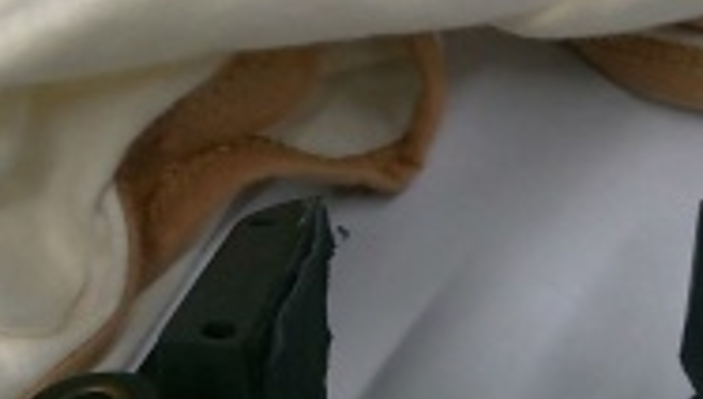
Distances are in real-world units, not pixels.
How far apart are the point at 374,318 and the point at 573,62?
0.188 ft

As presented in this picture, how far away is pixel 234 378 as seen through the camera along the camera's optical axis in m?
0.072

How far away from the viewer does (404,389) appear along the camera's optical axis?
11.4cm

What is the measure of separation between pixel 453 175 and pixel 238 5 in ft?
0.163

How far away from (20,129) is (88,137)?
0.034ft

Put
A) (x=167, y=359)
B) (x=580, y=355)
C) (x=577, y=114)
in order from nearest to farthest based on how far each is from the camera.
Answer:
(x=167, y=359) < (x=580, y=355) < (x=577, y=114)

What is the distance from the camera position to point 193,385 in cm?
7.3

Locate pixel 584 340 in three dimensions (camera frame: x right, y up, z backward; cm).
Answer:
(3.4, -2.0, -11.5)

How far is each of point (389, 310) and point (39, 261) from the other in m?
0.048

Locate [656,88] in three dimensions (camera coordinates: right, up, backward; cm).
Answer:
(5.0, 1.8, -13.1)

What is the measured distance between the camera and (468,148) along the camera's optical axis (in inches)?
5.24

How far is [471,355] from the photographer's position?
0.116 meters

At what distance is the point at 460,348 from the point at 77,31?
6.5 cm

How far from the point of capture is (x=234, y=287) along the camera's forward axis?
8.3cm

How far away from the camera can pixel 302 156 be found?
129 millimetres

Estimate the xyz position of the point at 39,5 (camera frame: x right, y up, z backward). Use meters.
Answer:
(-0.030, 0.019, -0.086)

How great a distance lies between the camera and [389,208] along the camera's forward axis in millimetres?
129

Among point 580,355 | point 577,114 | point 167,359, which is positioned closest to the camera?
point 167,359

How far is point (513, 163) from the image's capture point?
0.429 ft

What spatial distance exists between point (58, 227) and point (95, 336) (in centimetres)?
1.5

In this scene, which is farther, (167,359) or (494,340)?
(494,340)

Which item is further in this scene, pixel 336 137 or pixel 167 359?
pixel 336 137
